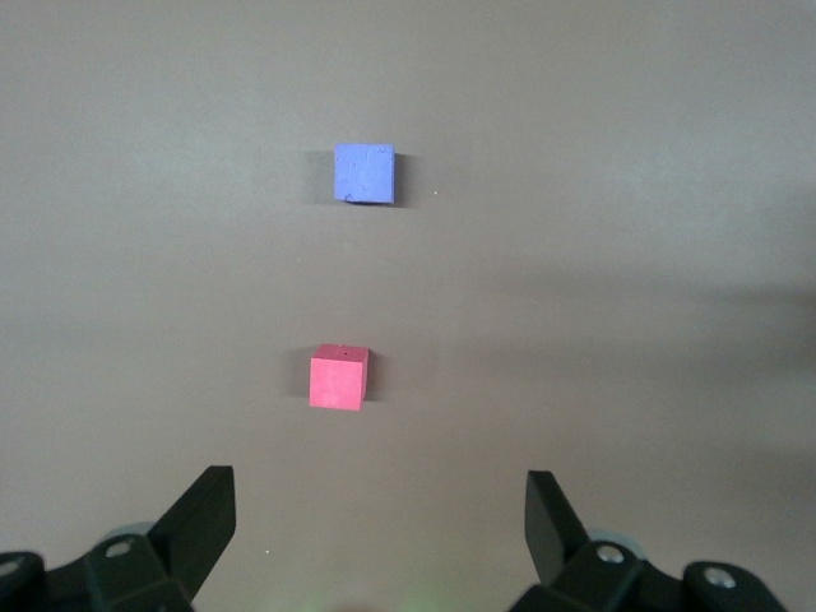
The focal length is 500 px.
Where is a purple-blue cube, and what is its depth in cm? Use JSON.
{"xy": [364, 174], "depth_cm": 52.4}
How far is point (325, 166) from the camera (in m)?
0.58
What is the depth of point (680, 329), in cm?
61.1
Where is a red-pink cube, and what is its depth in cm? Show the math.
Position in the image: (341, 378)
Edges: (335, 408), (341, 346)
Apparent span = sqrt((341 - 335)^2 + (408 - 346)^2) = 62 px
True span ≈ 7.5 cm
Distance from the camera = focal length * true span / apparent span = 500 * 7.5 / 62 = 60.5 cm
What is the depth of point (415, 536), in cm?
66.9
